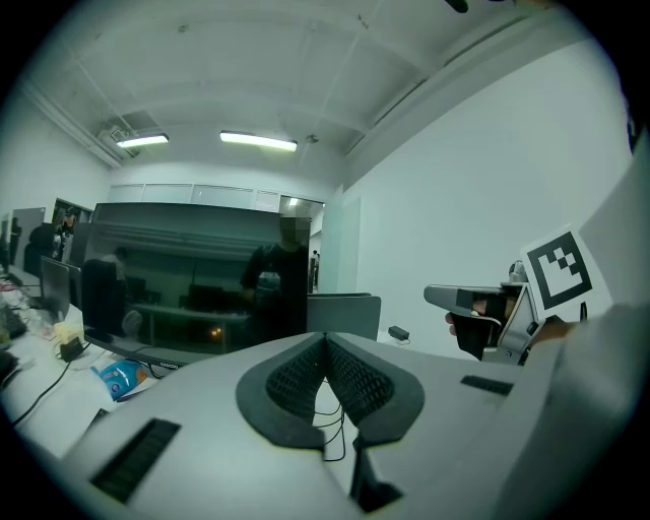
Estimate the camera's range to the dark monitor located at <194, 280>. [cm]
26.9 cm.
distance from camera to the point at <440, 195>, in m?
1.230 m from the camera.
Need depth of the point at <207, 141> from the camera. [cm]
Close to 241.0 cm.
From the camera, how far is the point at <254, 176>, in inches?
It's 112.4 in away.
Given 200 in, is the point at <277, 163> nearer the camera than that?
Yes.
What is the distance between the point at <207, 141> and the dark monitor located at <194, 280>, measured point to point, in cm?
Straight line: 413.4 cm.
